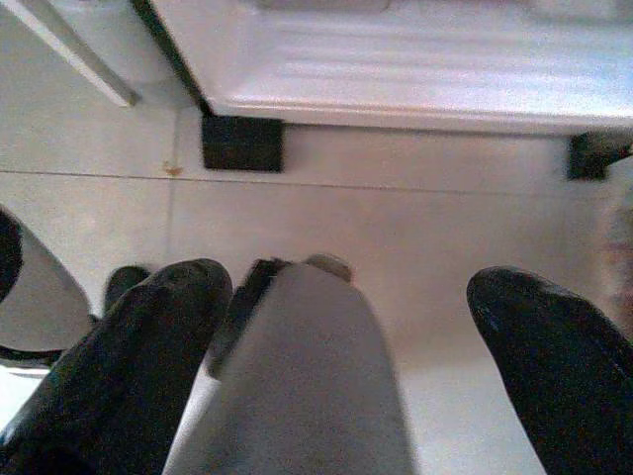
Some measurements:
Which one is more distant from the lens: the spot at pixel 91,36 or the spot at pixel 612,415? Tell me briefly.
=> The spot at pixel 91,36, by depth.
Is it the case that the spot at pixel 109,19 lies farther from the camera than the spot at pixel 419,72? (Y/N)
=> N
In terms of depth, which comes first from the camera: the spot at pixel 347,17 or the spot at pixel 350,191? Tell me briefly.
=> the spot at pixel 347,17
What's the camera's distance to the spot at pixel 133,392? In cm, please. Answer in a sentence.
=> I'd estimate 6 centimetres.
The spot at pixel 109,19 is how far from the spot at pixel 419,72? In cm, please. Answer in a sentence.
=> I get 36 centimetres.
